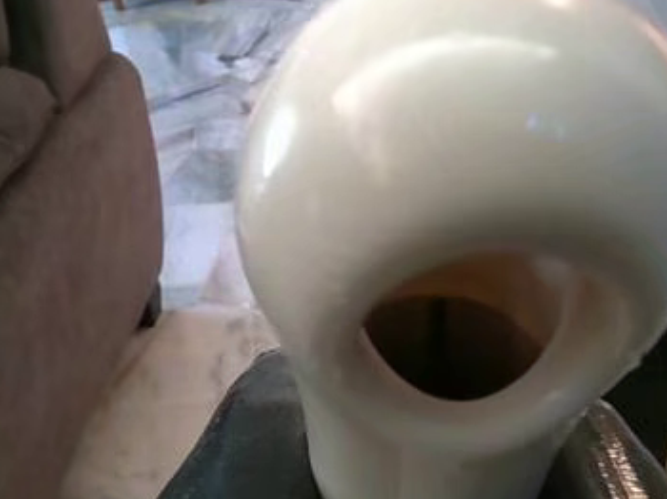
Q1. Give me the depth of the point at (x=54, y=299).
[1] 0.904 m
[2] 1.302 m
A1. 1

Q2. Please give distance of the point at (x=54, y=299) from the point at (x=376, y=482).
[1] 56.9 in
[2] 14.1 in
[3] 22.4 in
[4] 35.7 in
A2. 4

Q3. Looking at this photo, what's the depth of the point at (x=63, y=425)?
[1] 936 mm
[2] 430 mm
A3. 1

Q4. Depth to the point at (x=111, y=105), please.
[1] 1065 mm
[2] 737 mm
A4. 1

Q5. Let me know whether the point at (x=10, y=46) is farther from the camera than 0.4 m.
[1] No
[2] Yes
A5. 2

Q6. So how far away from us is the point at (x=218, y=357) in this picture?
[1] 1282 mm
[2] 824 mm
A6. 1

